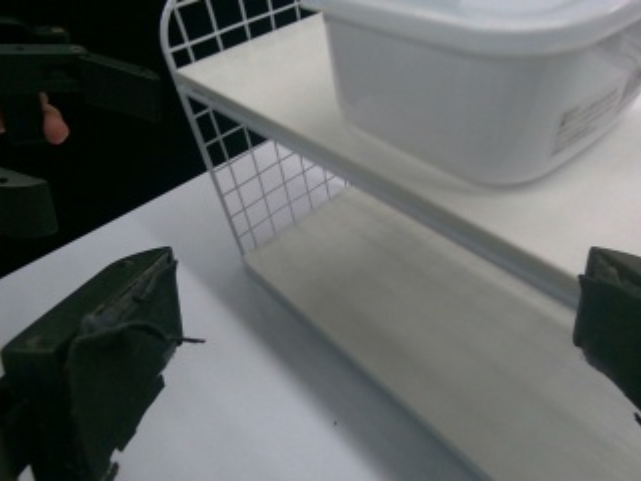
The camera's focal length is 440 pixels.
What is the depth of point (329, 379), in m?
0.34
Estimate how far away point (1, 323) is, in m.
0.43
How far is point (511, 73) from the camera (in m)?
0.13
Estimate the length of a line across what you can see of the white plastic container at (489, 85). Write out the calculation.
Real size: about 12.6 cm
Edges: (339, 92), (637, 92)
Size in the image = 637 - 339 = 298 px
